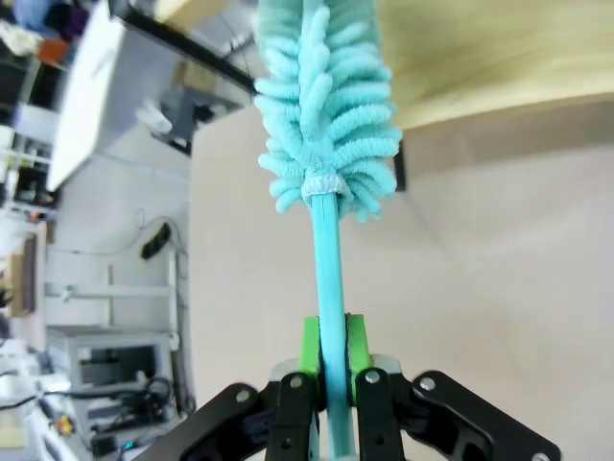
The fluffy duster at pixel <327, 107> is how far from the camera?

approximately 13.0cm

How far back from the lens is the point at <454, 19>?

approximately 22.9cm

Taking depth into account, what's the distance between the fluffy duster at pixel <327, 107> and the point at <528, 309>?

approximately 32.0cm

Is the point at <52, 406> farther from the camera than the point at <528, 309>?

yes

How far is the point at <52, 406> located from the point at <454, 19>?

approximately 215.7cm

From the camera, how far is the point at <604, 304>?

approximately 26.8cm

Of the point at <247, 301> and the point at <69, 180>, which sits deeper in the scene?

the point at <69, 180>

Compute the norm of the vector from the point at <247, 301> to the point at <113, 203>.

approximately 268.9cm

